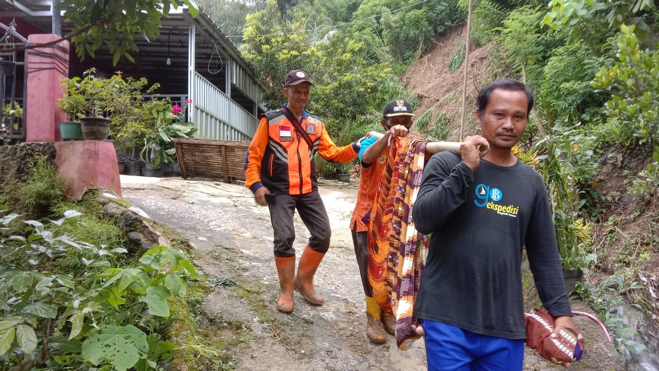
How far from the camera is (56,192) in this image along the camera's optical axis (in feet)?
18.0

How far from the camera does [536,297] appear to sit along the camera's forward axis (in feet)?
13.3

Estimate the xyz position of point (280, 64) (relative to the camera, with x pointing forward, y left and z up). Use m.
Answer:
(14.23, 1.47, 3.67)

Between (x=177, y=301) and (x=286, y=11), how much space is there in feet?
79.9

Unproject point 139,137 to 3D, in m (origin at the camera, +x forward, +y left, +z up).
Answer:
(9.54, 3.86, 0.97)

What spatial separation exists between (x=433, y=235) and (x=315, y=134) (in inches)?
88.6

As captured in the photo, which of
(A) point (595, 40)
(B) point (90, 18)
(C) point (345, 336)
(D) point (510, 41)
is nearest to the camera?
(B) point (90, 18)

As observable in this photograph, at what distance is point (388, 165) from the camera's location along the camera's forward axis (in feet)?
9.71

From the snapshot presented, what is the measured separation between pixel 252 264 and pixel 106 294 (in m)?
2.52

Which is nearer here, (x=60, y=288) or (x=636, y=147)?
(x=60, y=288)

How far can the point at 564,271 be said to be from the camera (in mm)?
3934

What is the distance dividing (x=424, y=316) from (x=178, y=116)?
9302mm

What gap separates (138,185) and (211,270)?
3.92 metres

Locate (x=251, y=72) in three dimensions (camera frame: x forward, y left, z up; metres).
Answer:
(14.93, 2.47, 3.59)

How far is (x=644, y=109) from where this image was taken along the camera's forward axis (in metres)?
3.79

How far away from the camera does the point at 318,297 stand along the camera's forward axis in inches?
161

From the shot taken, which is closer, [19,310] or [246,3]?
[19,310]

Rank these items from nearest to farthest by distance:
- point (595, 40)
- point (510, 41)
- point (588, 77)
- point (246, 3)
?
1. point (595, 40)
2. point (588, 77)
3. point (510, 41)
4. point (246, 3)

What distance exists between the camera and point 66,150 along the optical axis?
575 cm

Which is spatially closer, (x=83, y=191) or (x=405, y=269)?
(x=405, y=269)

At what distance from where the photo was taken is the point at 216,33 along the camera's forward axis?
1122 centimetres

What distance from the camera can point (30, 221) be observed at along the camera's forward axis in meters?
2.54

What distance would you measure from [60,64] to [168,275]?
16.4 ft
